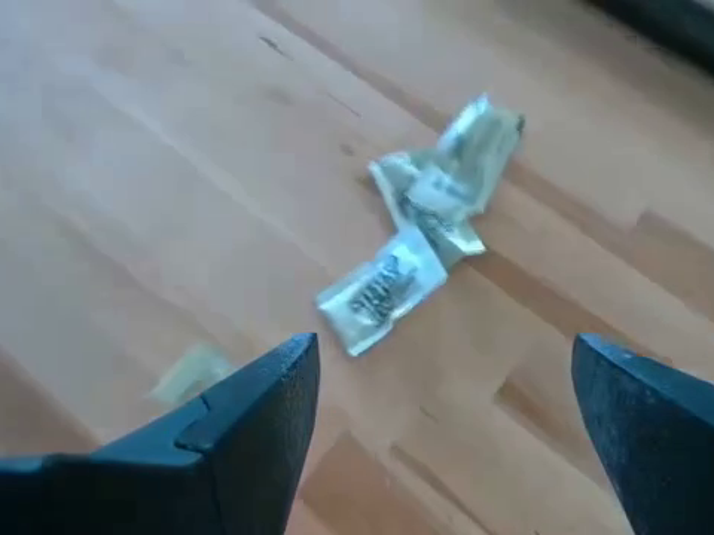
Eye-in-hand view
Query: depth from camera for the packet at (393, 281)
Result: ~0.229 m
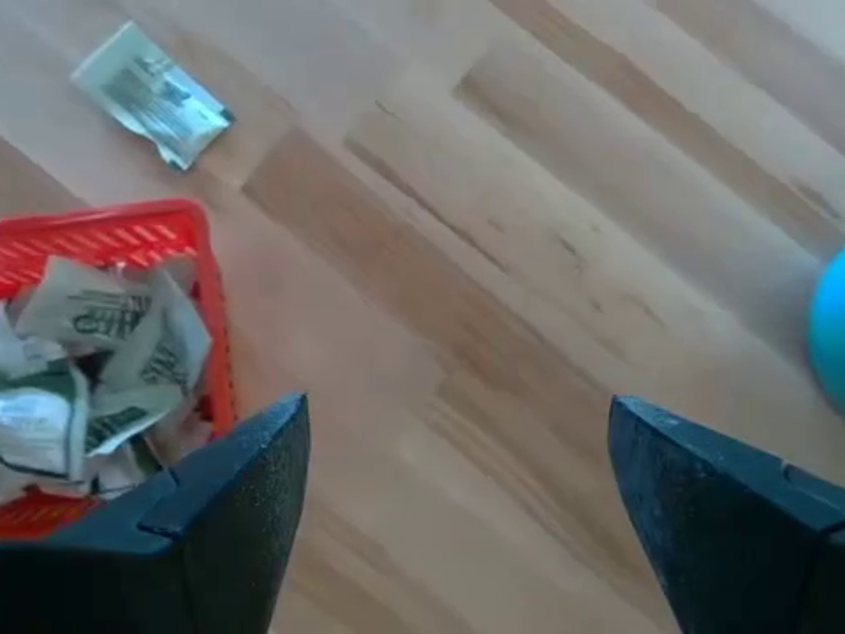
Query: depth from camera for the small pale green-and-white wrinkly packet
Result: ~0.246 m
